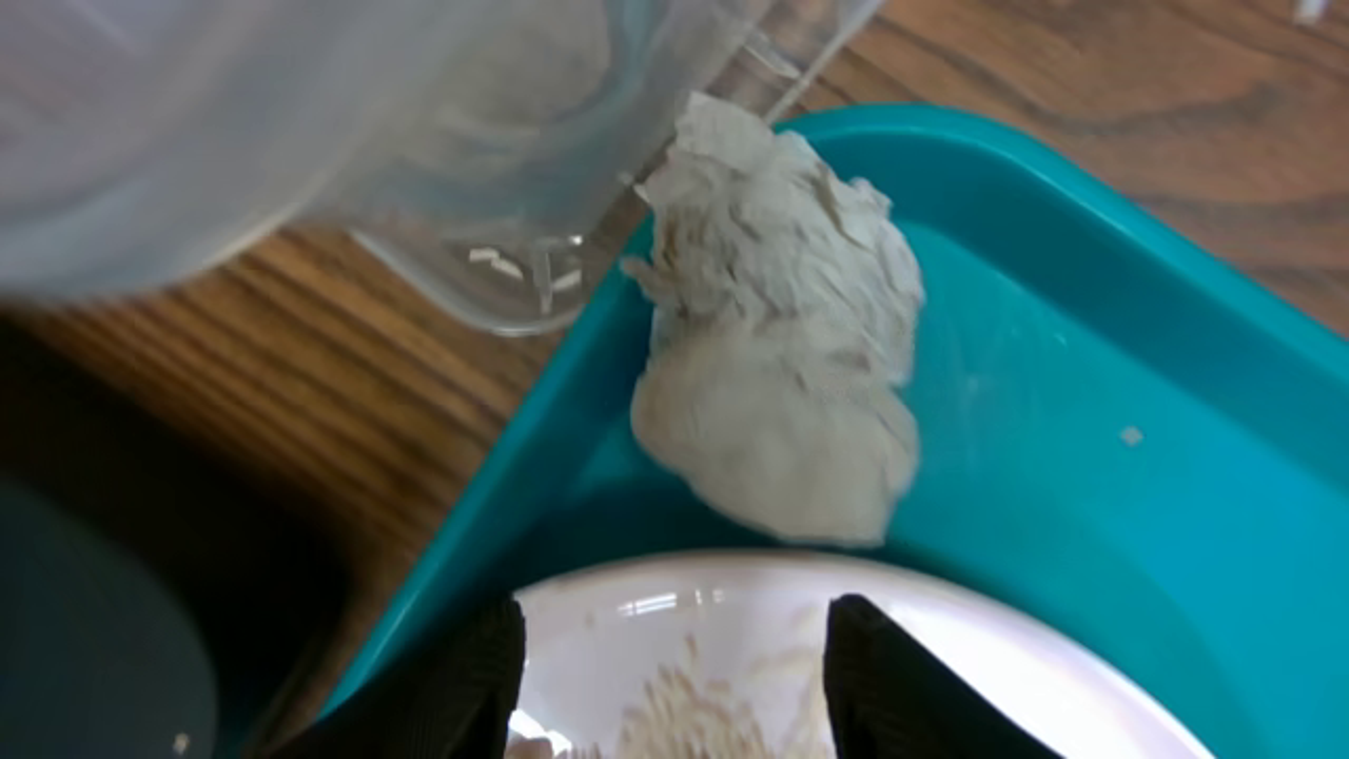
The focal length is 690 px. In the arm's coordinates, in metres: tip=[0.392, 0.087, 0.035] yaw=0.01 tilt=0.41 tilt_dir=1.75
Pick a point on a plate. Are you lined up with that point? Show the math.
Plate: pixel (677, 639)
Going straight down, the gripper lands at: (677, 587)
Gap right in the image ≈ -0.001 m
Gap up in the image ≈ -0.016 m
Image right, in the arm's axes = (cos(yaw), sin(yaw)) = (cos(0.01), sin(0.01)) = (1.000, 0.010)
Image up, in the arm's axes = (-sin(yaw), cos(yaw)) = (-0.010, 1.000)
Move = gap right × image right + gap up × image up = -0.001 × (1.000, 0.010) + (-0.016) × (-0.010, 1.000) = (-0.001, -0.016) m
Goal = tip + move = (0.392, 0.087) + (-0.001, -0.016) = (0.391, 0.071) m
Length of the move = √((-0.001)² + (-0.016)²) = 0.016 m
Lined up (within 0.02 m)? 0.016 < 0.02, so yes
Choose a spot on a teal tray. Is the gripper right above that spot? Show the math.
Teal tray: pixel (1126, 397)
Going straight down, the gripper lands at: (677, 587)
Gap right in the image ≈ 0.079 m
Gap up in the image ≈ 0.030 m
Image right, in the arm's axes = (cos(yaw), sin(yaw)) = (cos(0.01), sin(0.01)) = (1.000, 0.010)
Image up, in the arm's axes = (-sin(yaw), cos(yaw)) = (-0.010, 1.000)
Move = gap right × image right + gap up × image up = 0.079 × (1.000, 0.010) + 0.030 × (-0.010, 1.000) = (0.079, 0.031) m
Goal = tip + move = (0.392, 0.087) + (0.079, 0.031) = (0.471, 0.118) m
Length of the move = √(0.079² + 0.031²) = 0.085 m
Lined up (within 0.02 m)? 0.085 ≥ 0.02, so no
